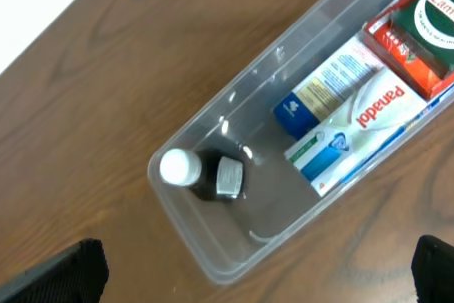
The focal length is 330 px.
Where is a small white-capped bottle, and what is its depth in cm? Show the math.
Position in the image: (203, 170)
Endpoints: (202, 151), (202, 198)
Span in the image = 198 - 151 = 47 px
Physical span ≈ 4.4 cm
Distance from the camera = focal length * physical span / span in the image = 330 * 4.4 / 47 = 30.9 cm
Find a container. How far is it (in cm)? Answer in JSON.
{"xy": [232, 233], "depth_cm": 35.9}
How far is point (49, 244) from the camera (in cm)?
44.6
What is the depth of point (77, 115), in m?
0.481
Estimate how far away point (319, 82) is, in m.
0.332
